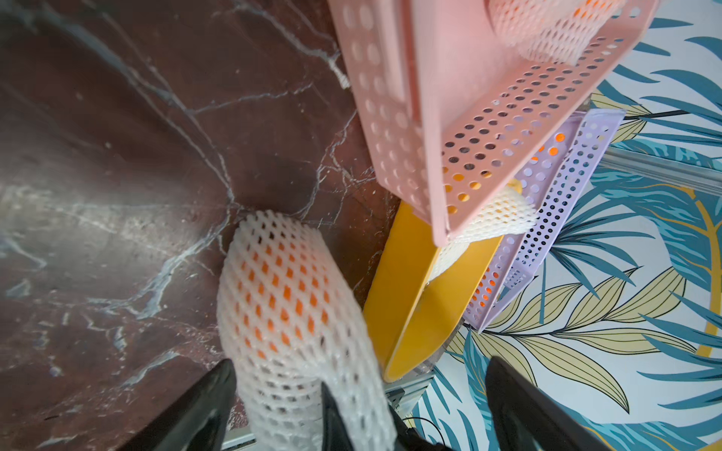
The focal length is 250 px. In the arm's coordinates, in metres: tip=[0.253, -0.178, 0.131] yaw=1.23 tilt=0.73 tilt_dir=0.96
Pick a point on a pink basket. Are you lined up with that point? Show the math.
Pink basket: pixel (434, 72)
Spot straight below the gripper: (284, 271)
Offset right in the image ≈ 0.066 m
Offset up in the image ≈ 0.083 m
Image right, in the arm's axes = (cos(yaw), sin(yaw)) = (cos(1.23), sin(1.23)) = (0.334, 0.942)
Image up, in the arm's axes = (-sin(yaw), cos(yaw)) = (-0.942, 0.334)
Move = offset right · image right + offset up · image up = 0.066 · (0.334, 0.942) + 0.083 · (-0.942, 0.334) = (-0.056, 0.090) m
New position = tip + move = (0.253, -0.178) + (-0.056, 0.090) = (0.197, -0.088) m
Distance to move = √((-0.056)² + 0.090²) = 0.106 m
Lined up (within 0.02 m)? 0.106 ≥ 0.02, so no
